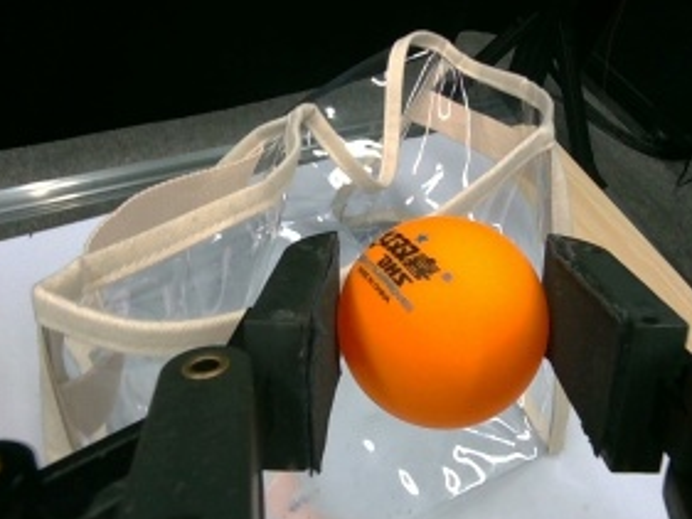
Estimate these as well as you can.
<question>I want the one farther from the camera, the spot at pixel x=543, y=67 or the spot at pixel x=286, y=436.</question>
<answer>The spot at pixel x=543, y=67</answer>
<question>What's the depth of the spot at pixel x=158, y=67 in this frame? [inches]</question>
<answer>46.8 inches</answer>
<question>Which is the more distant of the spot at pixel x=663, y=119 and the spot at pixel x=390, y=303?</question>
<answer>The spot at pixel x=663, y=119</answer>
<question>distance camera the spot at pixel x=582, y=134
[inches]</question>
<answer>53.8 inches</answer>
